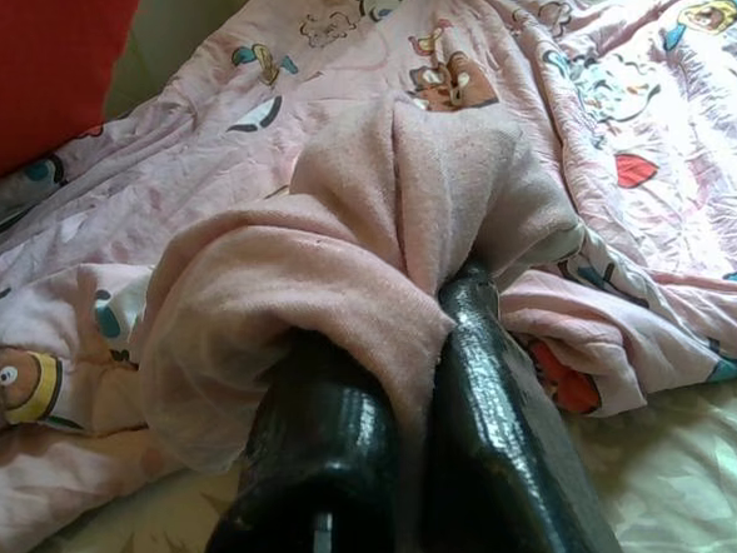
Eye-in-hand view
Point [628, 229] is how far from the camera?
about 44.5 centimeters
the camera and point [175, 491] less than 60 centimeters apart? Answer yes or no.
yes
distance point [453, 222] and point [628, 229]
about 42.9 centimeters
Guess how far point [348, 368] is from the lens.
about 5.6 centimeters
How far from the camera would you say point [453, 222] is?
about 8.0 centimeters
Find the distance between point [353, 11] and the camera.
about 90.6 centimeters
